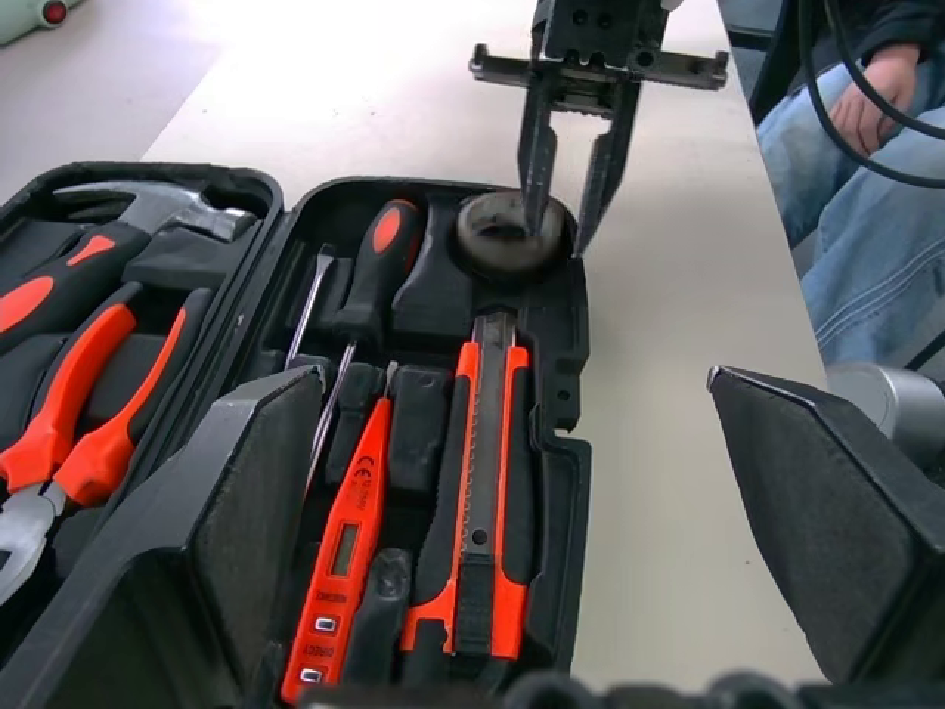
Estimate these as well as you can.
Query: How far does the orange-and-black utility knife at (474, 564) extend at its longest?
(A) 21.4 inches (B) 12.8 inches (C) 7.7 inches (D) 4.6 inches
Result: D
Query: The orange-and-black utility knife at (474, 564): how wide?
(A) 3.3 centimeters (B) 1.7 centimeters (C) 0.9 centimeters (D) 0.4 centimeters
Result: A
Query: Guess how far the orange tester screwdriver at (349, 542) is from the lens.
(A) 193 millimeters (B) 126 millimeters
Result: A
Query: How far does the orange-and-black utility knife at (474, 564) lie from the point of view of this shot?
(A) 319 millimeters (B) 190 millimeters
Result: B
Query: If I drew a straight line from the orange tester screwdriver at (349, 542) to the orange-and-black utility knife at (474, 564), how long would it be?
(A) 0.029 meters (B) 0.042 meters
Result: B
